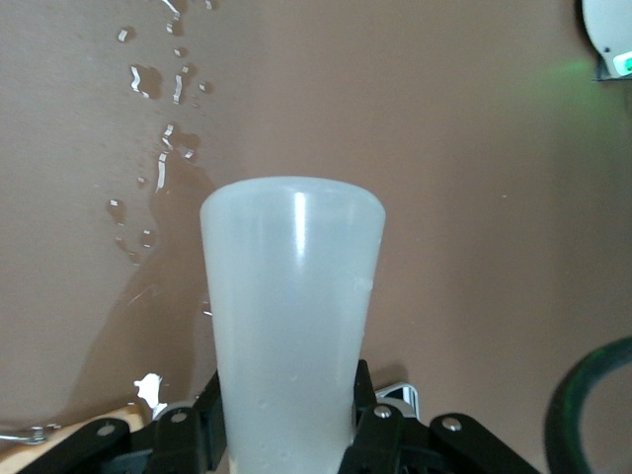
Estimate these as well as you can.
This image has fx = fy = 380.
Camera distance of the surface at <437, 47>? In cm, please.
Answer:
40.2 centimeters
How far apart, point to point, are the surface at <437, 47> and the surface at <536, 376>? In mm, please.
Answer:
454 millimeters
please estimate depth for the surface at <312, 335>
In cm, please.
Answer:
11.8 centimeters
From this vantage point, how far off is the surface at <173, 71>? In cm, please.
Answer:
30.2 centimeters
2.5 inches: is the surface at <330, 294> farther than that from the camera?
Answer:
Yep
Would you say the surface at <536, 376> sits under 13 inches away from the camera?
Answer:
Nope
